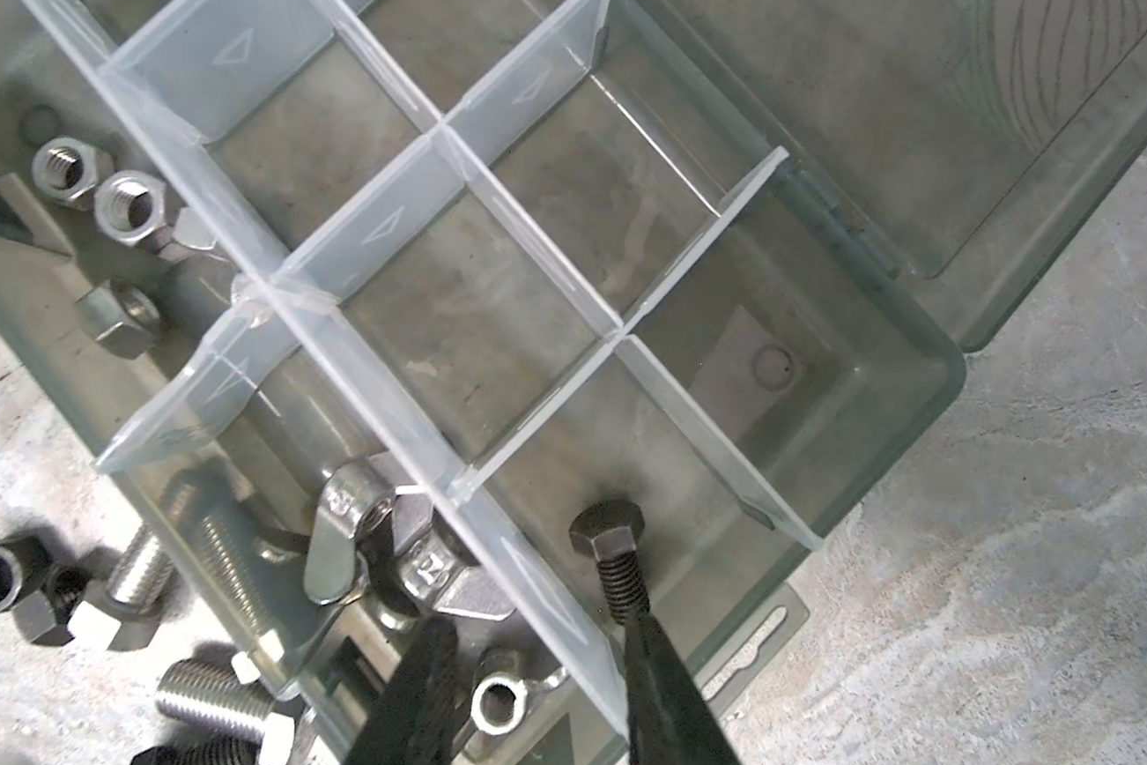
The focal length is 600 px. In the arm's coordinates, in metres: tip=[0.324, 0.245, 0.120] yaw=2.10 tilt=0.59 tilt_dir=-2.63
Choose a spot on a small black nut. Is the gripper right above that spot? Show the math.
Small black nut: pixel (45, 609)
Where the gripper would land: (522, 510)
Gap right in the image ≈ -0.148 m
Gap up in the image ≈ -0.023 m
Image right, in the arm's axes = (cos(yaw), sin(yaw)) = (cos(2.10), sin(2.10)) = (-0.505, 0.863)
Image up, in the arm's axes = (-sin(yaw), cos(yaw)) = (-0.863, -0.505)
Move = gap right · image right + gap up · image up = -0.148 · (-0.505, 0.863) + (-0.023) · (-0.863, -0.505) = (0.095, -0.116) m
Goal = tip + move = (0.324, 0.245) + (0.095, -0.116) = (0.419, 0.129) m
Length of the move = √(0.095² + (-0.116)²) = 0.150 m
Lined up (within 0.02 m)? 0.150 ≥ 0.02, so no
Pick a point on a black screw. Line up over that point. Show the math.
Black screw: pixel (609, 524)
Where the gripper would land: (522, 510)
Gap right in the image ≈ 0.027 m
Gap up in the image ≈ -0.001 m
Image right, in the arm's axes = (cos(yaw), sin(yaw)) = (cos(2.10), sin(2.10)) = (-0.505, 0.863)
Image up, in the arm's axes = (-sin(yaw), cos(yaw)) = (-0.863, -0.505)
Move = gap right · image right + gap up · image up = 0.027 · (-0.505, 0.863) + (-0.001) · (-0.863, -0.505) = (-0.013, 0.024) m
Goal = tip + move = (0.324, 0.245) + (-0.013, 0.024) = (0.311, 0.269) m
Length of the move = √((-0.013)² + 0.024²) = 0.027 m
Lined up before the move (within 0.02 m)? 0.027 ≥ 0.02, so no
